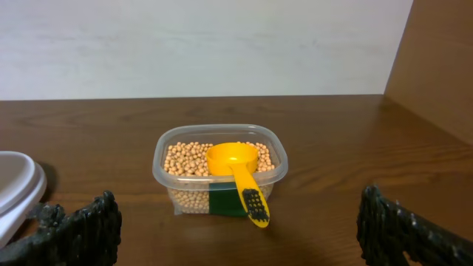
closer_to_gripper the container @ (201, 194) vs the yellow scoop: container
